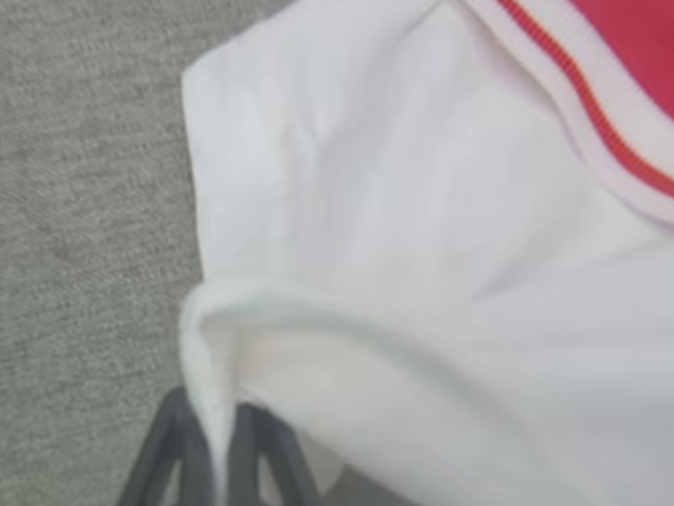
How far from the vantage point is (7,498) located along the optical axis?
11.8 cm

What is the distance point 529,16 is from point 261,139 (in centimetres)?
5.6

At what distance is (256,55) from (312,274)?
0.151 ft

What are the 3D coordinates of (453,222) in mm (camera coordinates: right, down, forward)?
(19, -5, 134)

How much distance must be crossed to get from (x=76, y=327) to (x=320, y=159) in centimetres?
5.0

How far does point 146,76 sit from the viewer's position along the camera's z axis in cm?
15.2

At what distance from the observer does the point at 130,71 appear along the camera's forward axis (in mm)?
152

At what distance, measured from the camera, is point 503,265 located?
0.13 metres

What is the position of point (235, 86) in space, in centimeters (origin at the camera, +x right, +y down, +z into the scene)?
(-1.8, -3.0, 14.6)

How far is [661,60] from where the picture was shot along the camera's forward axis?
0.498 feet

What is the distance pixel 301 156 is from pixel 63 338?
0.05 m

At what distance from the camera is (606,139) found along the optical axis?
14.3cm

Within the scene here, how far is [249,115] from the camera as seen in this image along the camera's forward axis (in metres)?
0.14

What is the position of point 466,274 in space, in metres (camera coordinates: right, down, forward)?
(0.020, 0.004, 0.129)

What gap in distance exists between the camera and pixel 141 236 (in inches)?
5.41

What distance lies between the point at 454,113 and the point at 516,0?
27 millimetres

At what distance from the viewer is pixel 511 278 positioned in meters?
0.13

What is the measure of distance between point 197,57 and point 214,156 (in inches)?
0.98
